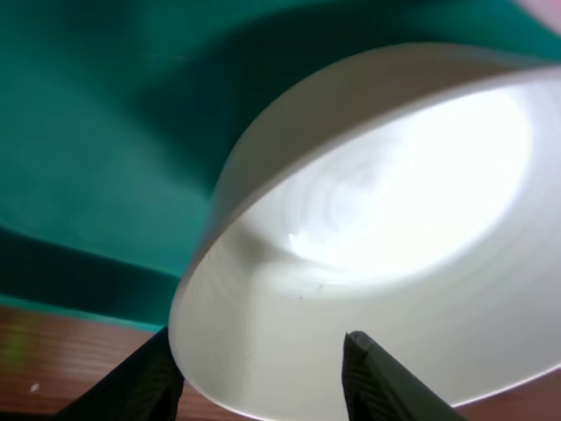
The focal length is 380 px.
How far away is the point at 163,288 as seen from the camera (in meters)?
0.13

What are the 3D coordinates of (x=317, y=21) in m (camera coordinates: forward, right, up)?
(0.087, 0.008, 0.043)

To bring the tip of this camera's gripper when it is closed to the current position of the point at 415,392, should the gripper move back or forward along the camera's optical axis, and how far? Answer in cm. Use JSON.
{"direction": "back", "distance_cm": 3.1}

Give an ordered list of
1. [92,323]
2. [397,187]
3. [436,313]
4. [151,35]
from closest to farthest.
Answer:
1. [151,35]
2. [397,187]
3. [436,313]
4. [92,323]

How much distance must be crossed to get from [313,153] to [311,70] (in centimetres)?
4.1

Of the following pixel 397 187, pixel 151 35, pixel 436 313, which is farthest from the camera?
pixel 436 313

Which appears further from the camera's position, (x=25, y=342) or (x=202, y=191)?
(x=25, y=342)

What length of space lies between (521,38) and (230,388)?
0.12 metres

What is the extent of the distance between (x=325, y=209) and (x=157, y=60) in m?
0.06

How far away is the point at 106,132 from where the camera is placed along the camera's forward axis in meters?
0.10

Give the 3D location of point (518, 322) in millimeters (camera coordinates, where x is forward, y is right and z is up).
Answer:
(118, 73, -34)

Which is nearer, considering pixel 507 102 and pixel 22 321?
pixel 507 102

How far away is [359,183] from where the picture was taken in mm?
105

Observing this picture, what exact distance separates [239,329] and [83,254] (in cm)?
5.6

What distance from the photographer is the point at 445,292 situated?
0.13 meters

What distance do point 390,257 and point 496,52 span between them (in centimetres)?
6.7

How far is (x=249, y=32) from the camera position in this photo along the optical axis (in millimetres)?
86

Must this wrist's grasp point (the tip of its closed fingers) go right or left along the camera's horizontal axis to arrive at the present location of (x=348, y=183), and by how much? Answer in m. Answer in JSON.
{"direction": "right", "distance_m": 0.023}

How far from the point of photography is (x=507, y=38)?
95 millimetres

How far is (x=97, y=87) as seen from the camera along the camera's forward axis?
0.287 feet

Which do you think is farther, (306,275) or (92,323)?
(92,323)

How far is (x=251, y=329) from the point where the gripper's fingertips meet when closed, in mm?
22

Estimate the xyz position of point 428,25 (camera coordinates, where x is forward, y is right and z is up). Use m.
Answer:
(0.091, 0.035, 0.044)

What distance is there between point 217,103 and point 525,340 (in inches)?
4.50

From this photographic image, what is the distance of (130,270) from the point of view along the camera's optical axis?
126mm

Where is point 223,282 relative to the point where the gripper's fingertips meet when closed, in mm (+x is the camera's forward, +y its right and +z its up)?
(14, -12, 13)

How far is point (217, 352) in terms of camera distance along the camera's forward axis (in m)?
0.10
